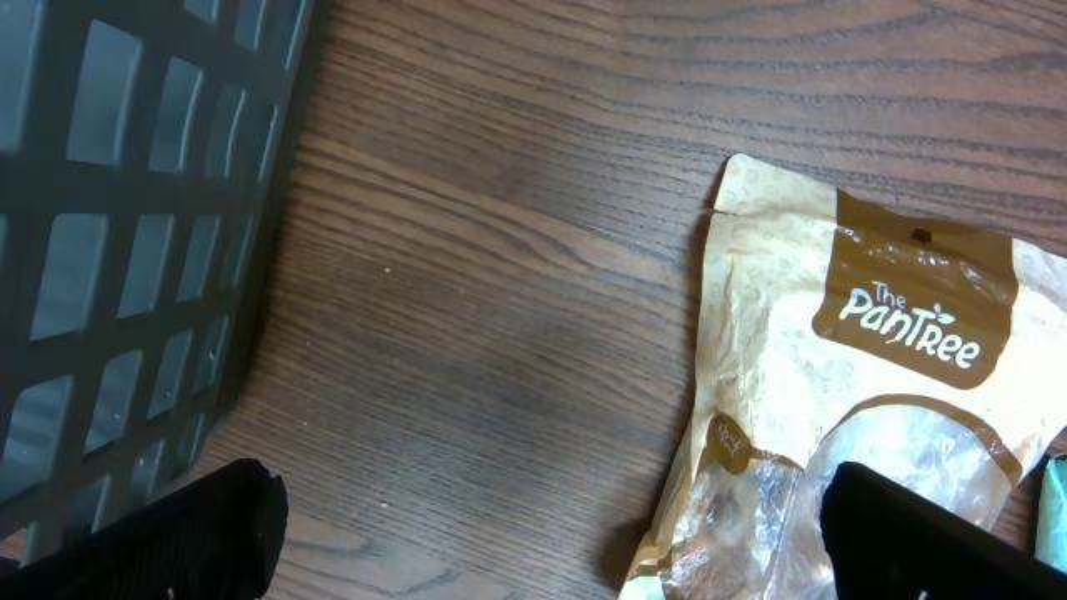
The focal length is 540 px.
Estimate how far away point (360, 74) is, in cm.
21.9
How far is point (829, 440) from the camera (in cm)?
20.2
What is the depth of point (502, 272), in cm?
22.6
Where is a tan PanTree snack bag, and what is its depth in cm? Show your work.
Position in the image: (884, 334)
Edges: (697, 380), (1034, 461)
Span in pixels = sqrt((1034 - 697)^2 + (461 - 380)^2) = 347 px
Physical span ≈ 12.7 cm
Distance from the camera = focal length * physical span / span in pixels = 540 * 12.7 / 347 = 19.8 cm
